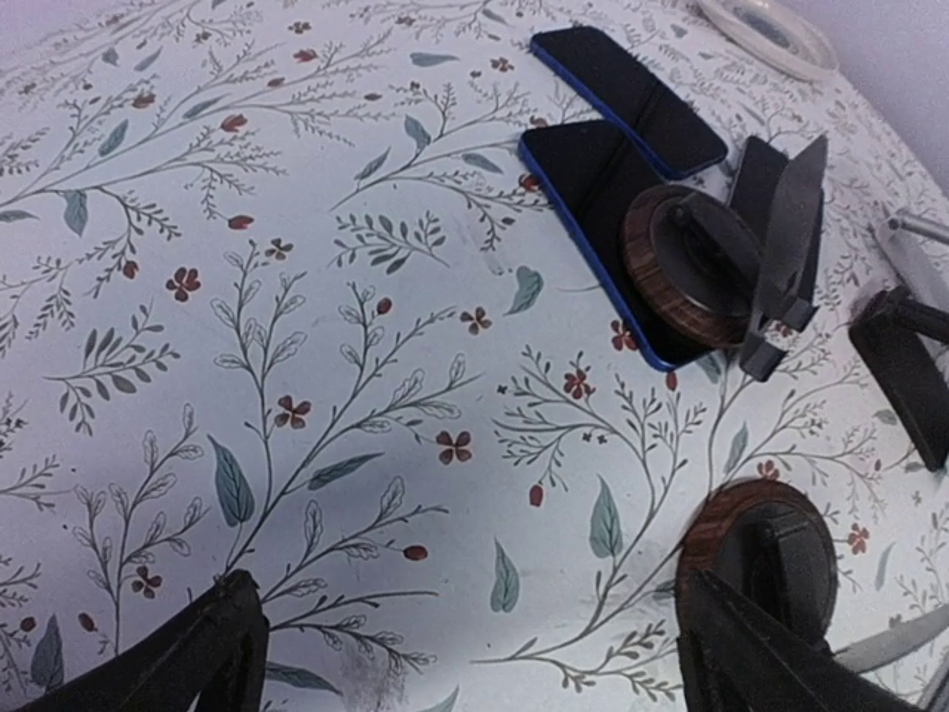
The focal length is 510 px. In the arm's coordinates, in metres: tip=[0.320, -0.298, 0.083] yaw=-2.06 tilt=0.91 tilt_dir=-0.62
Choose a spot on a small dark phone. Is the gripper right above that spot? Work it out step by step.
Small dark phone: pixel (679, 144)
Going straight down, the gripper lands at: (433, 594)
Gap right in the picture ≈ 0.141 m
Gap up in the picture ≈ 0.241 m
Picture right, in the arm's axes = (cos(yaw), sin(yaw)) = (cos(-2.06), sin(-2.06)) = (-0.470, -0.883)
Picture up, in the arm's axes = (-sin(yaw), cos(yaw)) = (0.883, -0.470)
Move = gap right × picture right + gap up × picture up = 0.141 × (-0.470, -0.883) + 0.241 × (0.883, -0.470) = (0.147, -0.238) m
Target = tip + move = (0.320, -0.298) + (0.147, -0.238) = (0.467, -0.536) m
Length of the move = √(0.147² + (-0.238)²) = 0.280 m
Lined up (within 0.02 m)? 0.280 ≥ 0.02, so no
